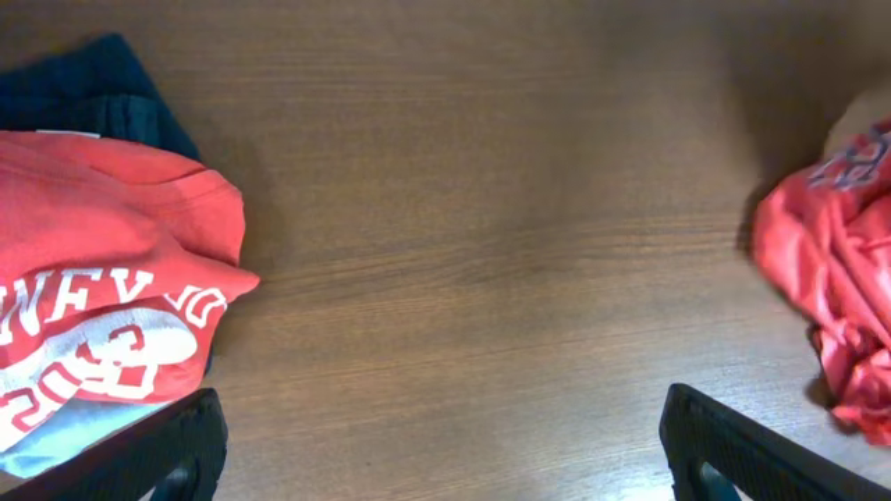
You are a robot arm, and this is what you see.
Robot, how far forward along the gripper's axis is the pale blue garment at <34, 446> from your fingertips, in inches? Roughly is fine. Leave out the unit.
4
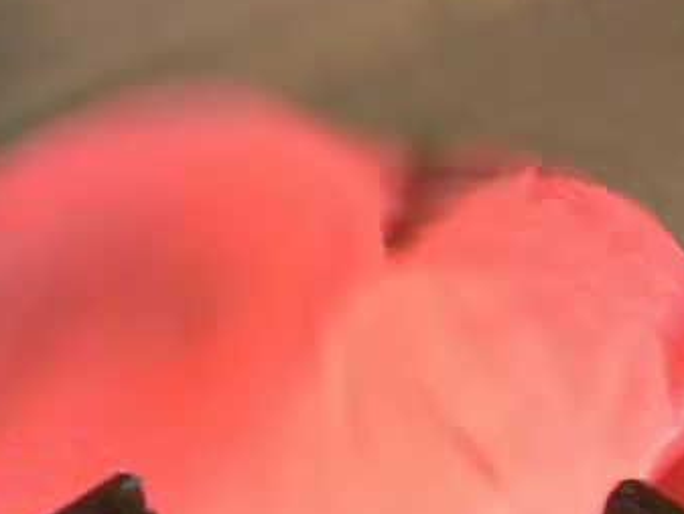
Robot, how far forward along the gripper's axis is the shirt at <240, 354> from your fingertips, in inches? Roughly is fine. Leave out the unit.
7
